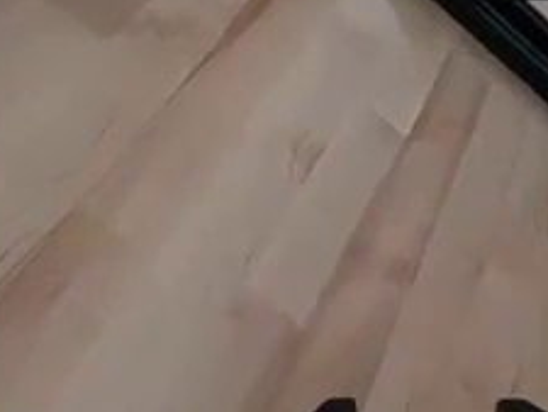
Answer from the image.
Which of these is closer to the viewer: the surface at (132, 274) or the surface at (476, 15)?
The surface at (132, 274)
Which is nearer to us in this shot, the surface at (79, 252) or the surface at (417, 149)?
The surface at (79, 252)
What's the additional depth of the surface at (208, 1) compared with the surface at (81, 269)?
Approx. 14.1 cm
Compute the depth of the surface at (376, 293) in camera coordinates.
Approx. 47.8 cm
Tell me how far it is between the surface at (476, 15) and the surface at (132, 274).
Approx. 40.6 cm
How far from the surface at (81, 269) is the surface at (208, 1)?
Approx. 22.0 cm
